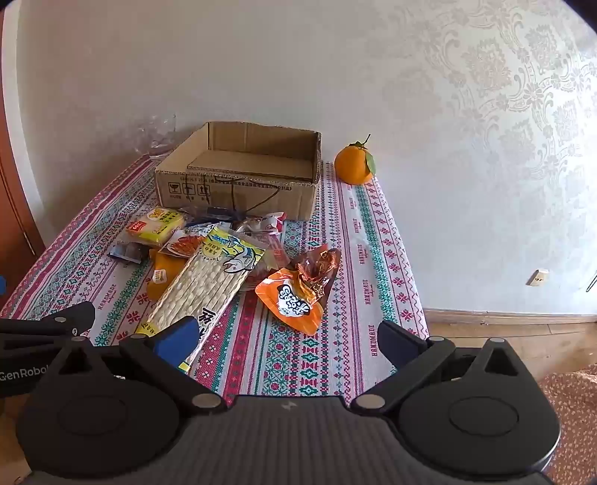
The depth of the spot at (201, 87) is 518 mm.
As far as I can tell, the spot at (274, 246) is 349 mm from the camera.
Of the spot at (75, 289) and the spot at (270, 59), the one sitting further away is the spot at (270, 59).
The depth of the spot at (302, 461) is 40 mm.
The spot at (200, 315) appears at a camera distance of 254 mm.
From the viewpoint of this photo, the spot at (477, 87) is 447 mm away.
